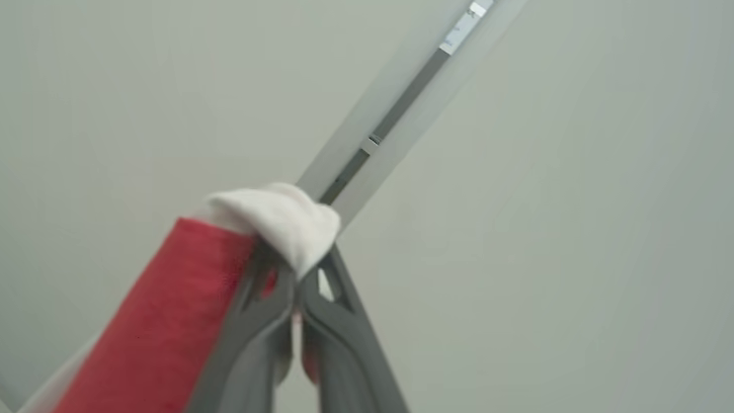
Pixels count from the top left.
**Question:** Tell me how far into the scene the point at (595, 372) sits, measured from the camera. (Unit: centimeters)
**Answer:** About 60.6 centimeters

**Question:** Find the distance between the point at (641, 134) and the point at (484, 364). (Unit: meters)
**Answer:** About 0.314 meters

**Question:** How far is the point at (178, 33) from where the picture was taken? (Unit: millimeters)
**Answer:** About 650 millimeters

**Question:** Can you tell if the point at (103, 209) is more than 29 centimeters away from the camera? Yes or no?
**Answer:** Yes

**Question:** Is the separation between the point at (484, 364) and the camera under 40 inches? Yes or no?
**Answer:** Yes

